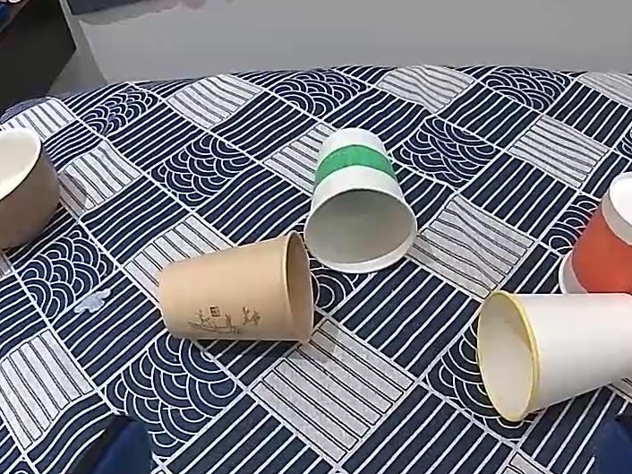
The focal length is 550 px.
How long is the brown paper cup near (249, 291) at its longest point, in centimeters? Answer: 9.8
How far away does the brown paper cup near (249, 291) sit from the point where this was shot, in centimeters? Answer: 30.6
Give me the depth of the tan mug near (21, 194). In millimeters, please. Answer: 363
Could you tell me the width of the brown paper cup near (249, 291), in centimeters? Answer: 5.4
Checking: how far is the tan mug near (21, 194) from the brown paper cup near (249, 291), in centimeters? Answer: 22.1
